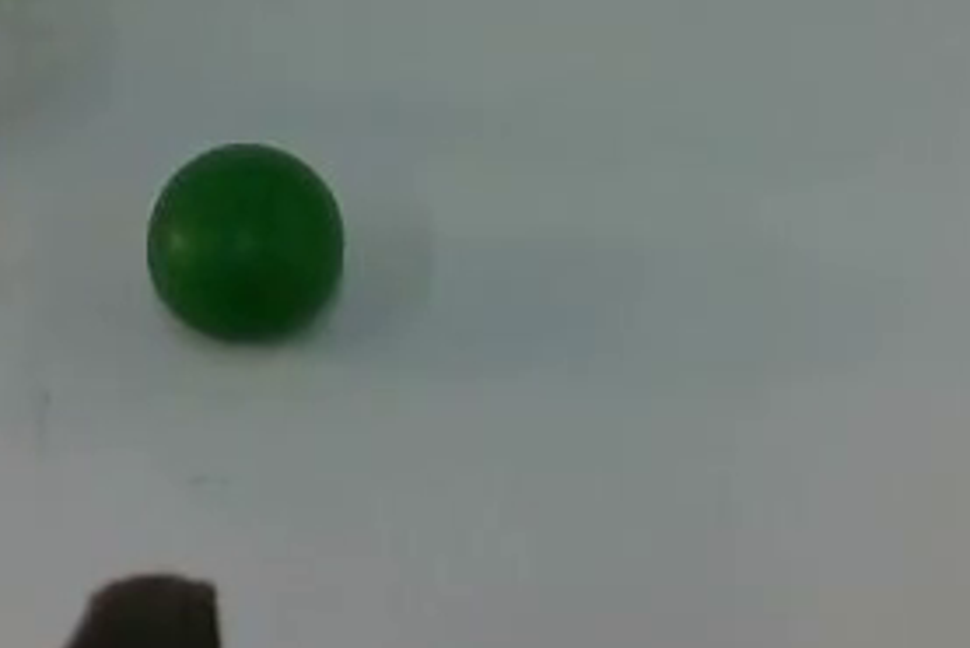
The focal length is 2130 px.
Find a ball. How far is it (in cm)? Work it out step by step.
Pixel: (250, 239)
Edge pixels: (148, 245), (344, 245)
Apparent size = 344 − 148 = 196 px
Real size ≈ 4.3 cm
Distance = focal length × real size ÷ apparent size = 2130 × 4.3 ÷ 196 = 46.7 cm
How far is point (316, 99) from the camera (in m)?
0.53
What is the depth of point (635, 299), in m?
0.48
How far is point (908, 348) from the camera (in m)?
0.47
